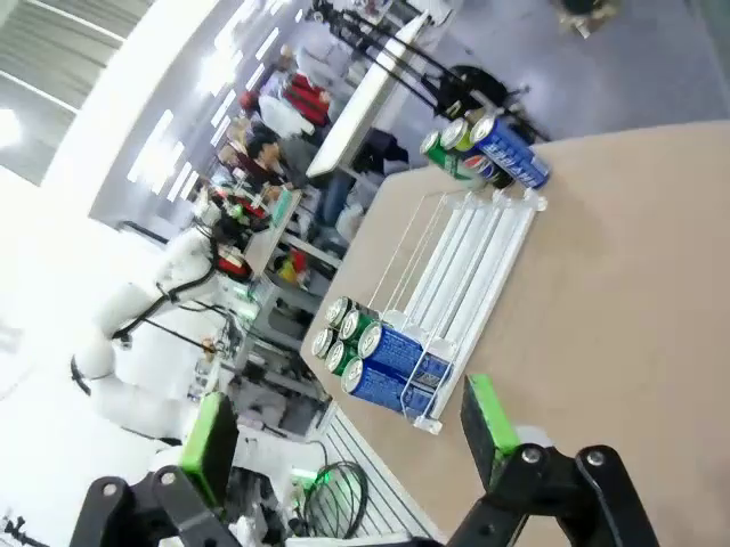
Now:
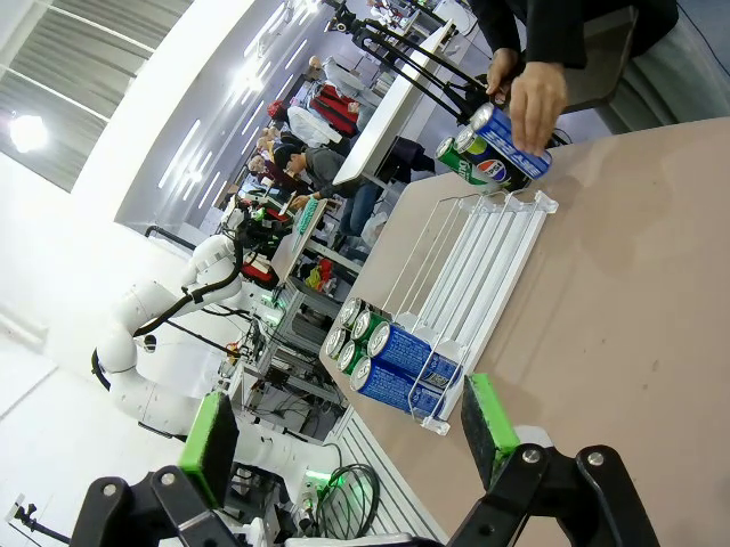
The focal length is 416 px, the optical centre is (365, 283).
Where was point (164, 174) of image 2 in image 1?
[136, 167]
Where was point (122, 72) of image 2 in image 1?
[92, 62]
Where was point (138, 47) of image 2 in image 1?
[109, 36]
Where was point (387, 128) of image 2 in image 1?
[362, 118]
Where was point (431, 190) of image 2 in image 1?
[414, 185]
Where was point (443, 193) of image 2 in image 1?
[427, 188]
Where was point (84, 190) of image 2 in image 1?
[56, 184]
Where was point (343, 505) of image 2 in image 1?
[331, 503]
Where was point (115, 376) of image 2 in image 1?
[95, 382]
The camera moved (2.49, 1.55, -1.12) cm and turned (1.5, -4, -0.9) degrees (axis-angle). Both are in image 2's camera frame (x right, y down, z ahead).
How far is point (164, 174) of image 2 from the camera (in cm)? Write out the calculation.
In image 1: (136, 167)
Lens distortion: too large to triangulate
Estimated depth ≈ 429.1 cm
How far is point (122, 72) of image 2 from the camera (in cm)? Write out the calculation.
In image 1: (92, 62)
Lens distortion: too large to triangulate
Estimated depth ≈ 340.1 cm
